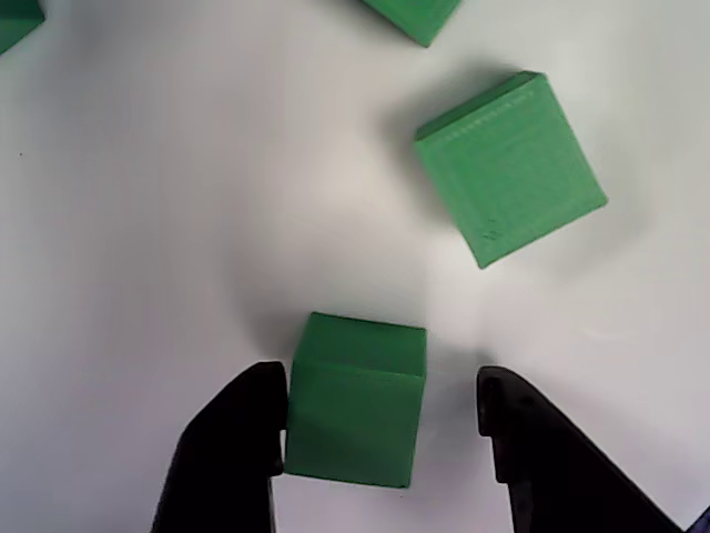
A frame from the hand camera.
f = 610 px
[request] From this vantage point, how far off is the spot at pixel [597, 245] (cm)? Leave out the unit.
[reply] 11.5
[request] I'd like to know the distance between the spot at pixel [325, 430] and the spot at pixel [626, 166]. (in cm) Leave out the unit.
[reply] 7.6
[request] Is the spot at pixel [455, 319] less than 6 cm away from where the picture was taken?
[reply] no
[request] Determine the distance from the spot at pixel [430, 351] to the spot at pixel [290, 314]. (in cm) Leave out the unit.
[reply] 2.9
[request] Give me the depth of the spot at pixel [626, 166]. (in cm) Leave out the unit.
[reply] 11.1
